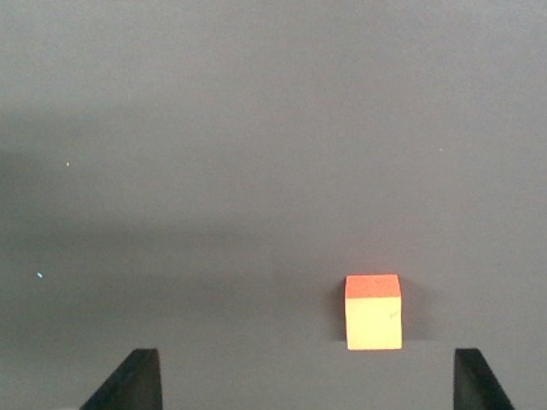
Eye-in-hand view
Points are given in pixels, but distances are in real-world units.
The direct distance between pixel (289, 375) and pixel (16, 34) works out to 51.1 centimeters.
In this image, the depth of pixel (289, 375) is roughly 64.0 centimeters.
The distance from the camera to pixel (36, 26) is 57.7 centimeters.
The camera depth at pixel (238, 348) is 64.1 centimeters.
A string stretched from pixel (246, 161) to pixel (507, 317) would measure 36.0 centimeters.
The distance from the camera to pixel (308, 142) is 55.9 centimeters.
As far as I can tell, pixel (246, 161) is 57.6 centimeters from the camera.
